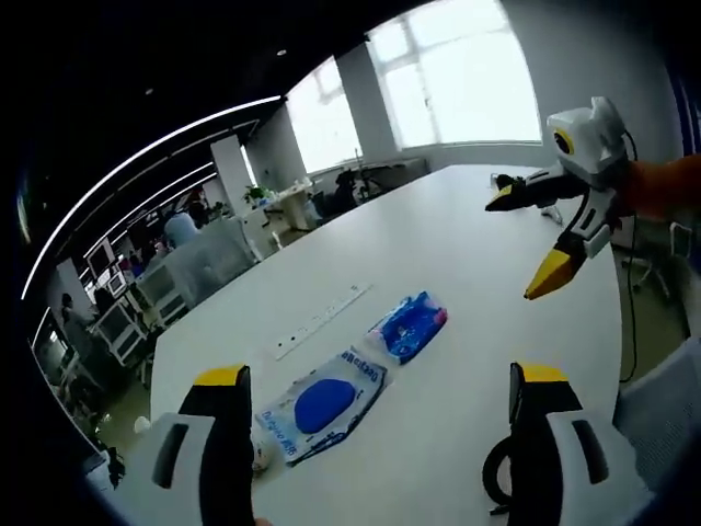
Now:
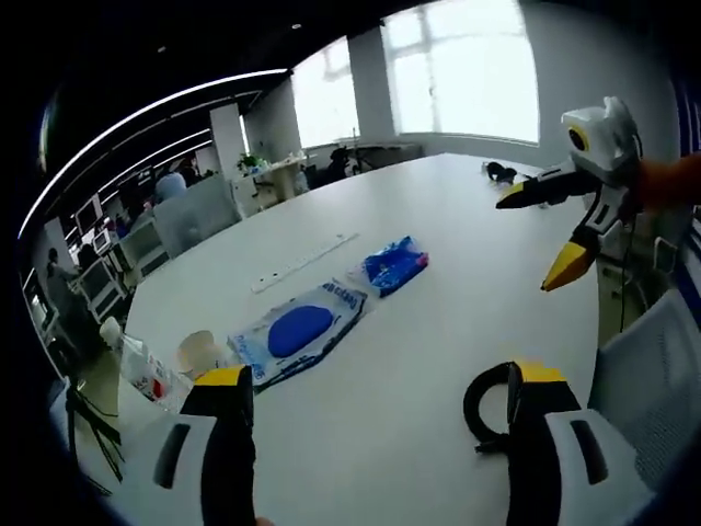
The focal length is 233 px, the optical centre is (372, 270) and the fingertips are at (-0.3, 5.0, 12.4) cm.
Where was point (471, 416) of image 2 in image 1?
[490, 484]
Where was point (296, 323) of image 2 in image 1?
[320, 398]
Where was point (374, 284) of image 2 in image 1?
[392, 352]
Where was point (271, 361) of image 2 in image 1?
[300, 437]
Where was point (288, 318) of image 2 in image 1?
[312, 392]
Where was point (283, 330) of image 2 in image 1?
[308, 405]
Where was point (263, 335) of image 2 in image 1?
[289, 411]
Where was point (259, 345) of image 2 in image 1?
[287, 421]
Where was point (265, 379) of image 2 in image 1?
[297, 455]
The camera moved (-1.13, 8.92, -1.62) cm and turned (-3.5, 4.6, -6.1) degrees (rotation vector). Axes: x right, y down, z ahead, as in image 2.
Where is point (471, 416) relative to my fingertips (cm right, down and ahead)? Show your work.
Same point in image 1: (490, 484)
Lens distortion: too large to triangulate
Estimated depth ≈ 19.5 cm
Right of the camera ≈ 10.6 cm
Down from the camera ≈ 15.6 cm
From the fingertips = (right, down, depth) - fingertips = (10.6, 15.6, 19.5) - (-0.3, 5.0, 12.4) = (10.9, 10.6, 7.1) cm
Would closing now pinch that exact spot? no
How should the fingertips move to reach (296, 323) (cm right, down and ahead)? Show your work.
Same point in image 1: (320, 398)
Lens distortion: too large to triangulate
Estimated depth ≈ 33.7 cm
Right of the camera ≈ -11.7 cm
Down from the camera ≈ 8.2 cm
From the fingertips = (right, down, depth) - fingertips = (-11.7, 8.2, 33.7) - (-0.3, 5.0, 12.4) = (-11.4, 3.2, 21.3) cm
Would closing now pinch that exact spot? no
